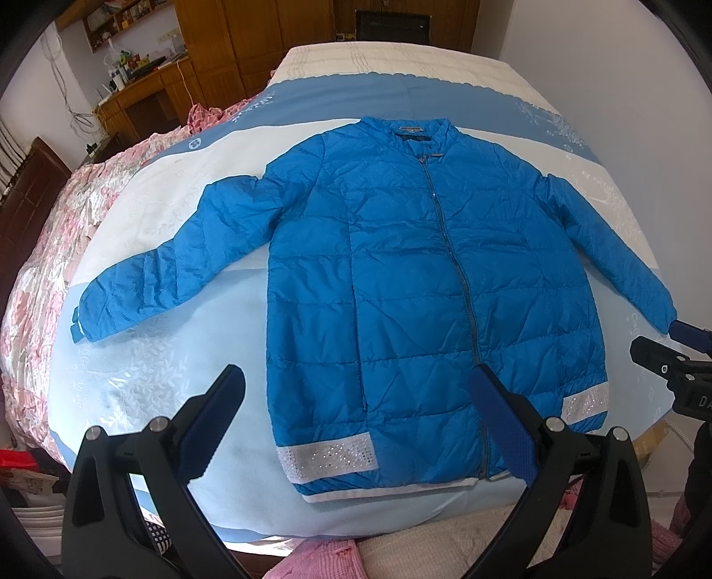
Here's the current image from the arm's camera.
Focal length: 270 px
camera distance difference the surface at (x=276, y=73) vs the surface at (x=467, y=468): 15.9 inches
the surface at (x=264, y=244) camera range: 13.2 inches
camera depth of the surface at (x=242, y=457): 9.6 inches
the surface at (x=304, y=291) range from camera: 11.6 inches
